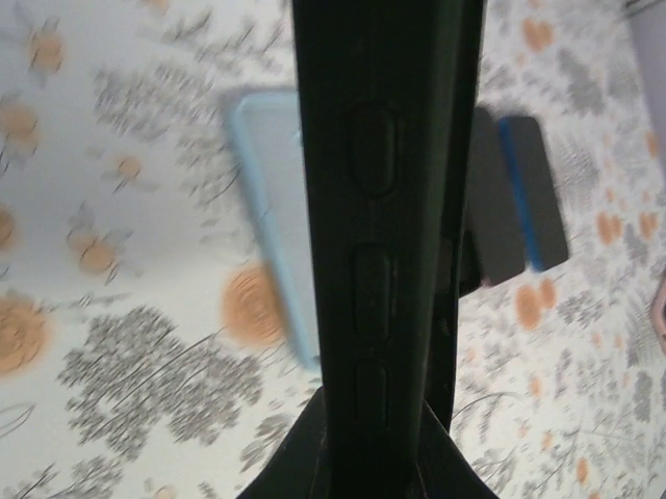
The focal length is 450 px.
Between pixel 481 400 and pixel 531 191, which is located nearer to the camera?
pixel 481 400

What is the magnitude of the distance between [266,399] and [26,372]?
10.1cm

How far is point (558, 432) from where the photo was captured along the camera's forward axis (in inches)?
15.09

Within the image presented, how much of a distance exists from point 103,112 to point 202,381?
12.7cm

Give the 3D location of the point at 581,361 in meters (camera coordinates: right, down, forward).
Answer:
(0.245, 0.111, 0.428)

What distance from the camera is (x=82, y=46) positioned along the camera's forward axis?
0.660ft

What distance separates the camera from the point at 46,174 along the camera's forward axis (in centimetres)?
18.5

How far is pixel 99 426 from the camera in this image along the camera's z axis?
0.597 ft

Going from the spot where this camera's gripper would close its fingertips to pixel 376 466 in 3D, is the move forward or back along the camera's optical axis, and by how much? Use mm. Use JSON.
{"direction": "back", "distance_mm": 32}

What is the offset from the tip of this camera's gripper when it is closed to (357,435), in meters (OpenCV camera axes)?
(-0.005, -0.010, -0.035)

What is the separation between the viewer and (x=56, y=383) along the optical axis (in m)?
0.176

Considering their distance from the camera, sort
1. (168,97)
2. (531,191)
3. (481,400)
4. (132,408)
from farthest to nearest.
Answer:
(531,191), (481,400), (168,97), (132,408)

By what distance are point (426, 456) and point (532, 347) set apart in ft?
1.180

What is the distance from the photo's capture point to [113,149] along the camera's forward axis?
20.2cm

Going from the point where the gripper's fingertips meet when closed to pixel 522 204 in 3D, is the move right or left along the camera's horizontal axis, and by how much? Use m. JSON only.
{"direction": "right", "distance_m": 0.163}

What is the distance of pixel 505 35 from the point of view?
442 mm

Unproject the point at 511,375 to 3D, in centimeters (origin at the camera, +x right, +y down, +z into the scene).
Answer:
(14.4, 10.2, 35.4)

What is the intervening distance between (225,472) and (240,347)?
2.21 inches

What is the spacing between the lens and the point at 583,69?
1.829 ft

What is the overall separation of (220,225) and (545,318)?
0.315 metres

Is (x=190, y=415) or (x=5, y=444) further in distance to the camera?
(x=190, y=415)

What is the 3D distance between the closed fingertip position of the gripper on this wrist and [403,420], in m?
0.039

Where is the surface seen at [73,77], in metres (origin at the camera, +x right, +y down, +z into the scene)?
(-0.110, -0.073, 0.197)

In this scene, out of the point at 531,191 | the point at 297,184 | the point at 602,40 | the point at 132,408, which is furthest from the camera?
the point at 602,40

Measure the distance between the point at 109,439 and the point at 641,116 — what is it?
0.813m

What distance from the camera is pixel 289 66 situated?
10.62 inches

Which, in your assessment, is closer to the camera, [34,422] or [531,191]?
[34,422]
